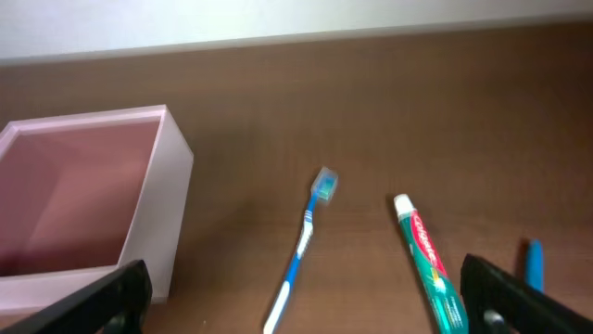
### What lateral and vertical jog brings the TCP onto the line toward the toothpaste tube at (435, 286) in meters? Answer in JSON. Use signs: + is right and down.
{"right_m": 0.131, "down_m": 0.145}

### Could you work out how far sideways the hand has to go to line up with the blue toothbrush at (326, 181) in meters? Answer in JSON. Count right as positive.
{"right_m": 0.038}

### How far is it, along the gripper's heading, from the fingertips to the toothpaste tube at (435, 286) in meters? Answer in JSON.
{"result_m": 0.135}

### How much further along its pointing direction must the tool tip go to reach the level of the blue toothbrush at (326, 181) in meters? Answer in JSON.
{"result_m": 0.253}

